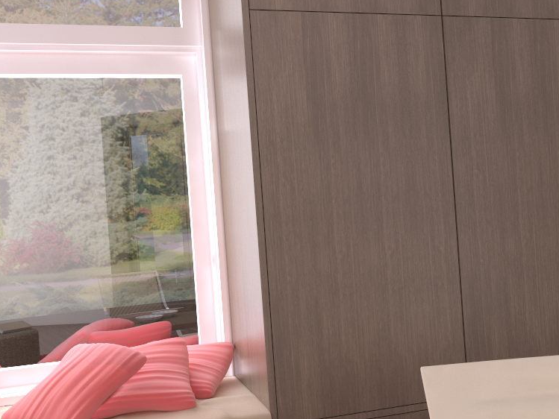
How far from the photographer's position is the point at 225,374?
2451 mm

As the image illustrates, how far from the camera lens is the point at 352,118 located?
7.17ft

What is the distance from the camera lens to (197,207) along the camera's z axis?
9.01 ft

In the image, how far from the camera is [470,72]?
2.30 metres

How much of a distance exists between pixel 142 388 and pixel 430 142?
1.26 meters

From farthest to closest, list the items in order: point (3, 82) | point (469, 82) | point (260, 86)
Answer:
point (3, 82) → point (469, 82) → point (260, 86)

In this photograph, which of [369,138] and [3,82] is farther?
[3,82]

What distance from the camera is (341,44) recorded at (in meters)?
2.19

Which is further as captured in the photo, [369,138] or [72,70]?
[72,70]

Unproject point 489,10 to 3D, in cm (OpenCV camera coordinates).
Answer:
(74, -70, 234)

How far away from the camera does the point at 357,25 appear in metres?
2.21

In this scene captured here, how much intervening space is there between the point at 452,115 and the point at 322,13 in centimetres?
56

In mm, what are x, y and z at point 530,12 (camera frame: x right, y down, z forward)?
(906, -713, 2380)

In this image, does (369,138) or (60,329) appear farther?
(60,329)

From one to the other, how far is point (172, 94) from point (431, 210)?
119 centimetres

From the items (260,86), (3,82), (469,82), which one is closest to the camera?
(260,86)

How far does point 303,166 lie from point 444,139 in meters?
0.52

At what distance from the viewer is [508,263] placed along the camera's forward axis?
7.56 ft

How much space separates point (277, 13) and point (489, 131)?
84cm

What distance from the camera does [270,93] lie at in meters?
2.12

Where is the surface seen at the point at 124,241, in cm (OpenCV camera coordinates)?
(-62, 13, 268)

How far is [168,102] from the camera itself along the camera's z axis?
109 inches

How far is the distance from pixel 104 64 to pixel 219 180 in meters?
0.65
